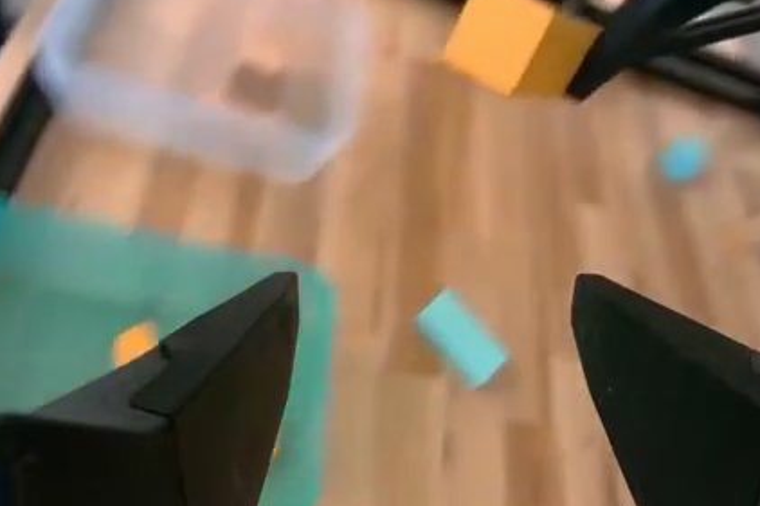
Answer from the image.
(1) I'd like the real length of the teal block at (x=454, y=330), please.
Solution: 60 mm.
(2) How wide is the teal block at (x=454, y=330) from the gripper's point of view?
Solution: 34 mm.
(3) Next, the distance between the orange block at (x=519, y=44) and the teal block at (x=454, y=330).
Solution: 229 mm.
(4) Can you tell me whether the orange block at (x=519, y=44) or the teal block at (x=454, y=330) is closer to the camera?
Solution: The orange block.
